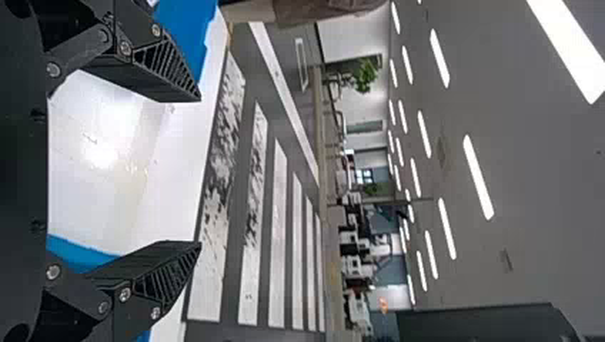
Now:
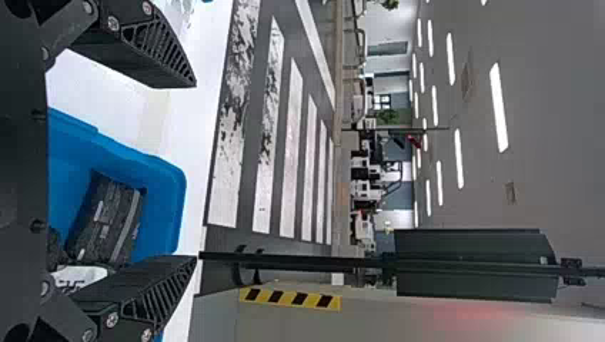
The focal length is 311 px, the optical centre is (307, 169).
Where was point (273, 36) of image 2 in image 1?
[257, 120]
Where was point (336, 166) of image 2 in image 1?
[324, 243]
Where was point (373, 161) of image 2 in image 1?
[361, 236]
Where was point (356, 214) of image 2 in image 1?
[348, 294]
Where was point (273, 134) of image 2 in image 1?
[258, 214]
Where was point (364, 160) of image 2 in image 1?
[352, 235]
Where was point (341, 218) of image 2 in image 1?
[334, 300]
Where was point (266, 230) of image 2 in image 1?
[253, 321]
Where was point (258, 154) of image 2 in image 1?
[244, 235]
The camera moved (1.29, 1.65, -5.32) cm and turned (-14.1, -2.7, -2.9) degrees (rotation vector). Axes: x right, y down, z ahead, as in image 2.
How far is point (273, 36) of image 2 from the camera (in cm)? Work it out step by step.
Match in image 1: (257, 120)
Lens distortion: small
With the camera's turn undone = (257, 120) rotated by (14.1, 2.7, 2.9) degrees = (274, 35)
Shift in x = 274 − 273 = 1 px, too small to triangulate
Depth by eye ≈ 327.9 cm
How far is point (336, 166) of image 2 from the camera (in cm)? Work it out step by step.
Match in image 1: (324, 243)
Lens distortion: small
With the camera's turn undone = (324, 243) rotated by (14.1, 2.7, 2.9) degrees = (336, 166)
Shift in x = 336 − 336 = 0 px, too small to triangulate
Depth by eye ≈ 726.4 cm
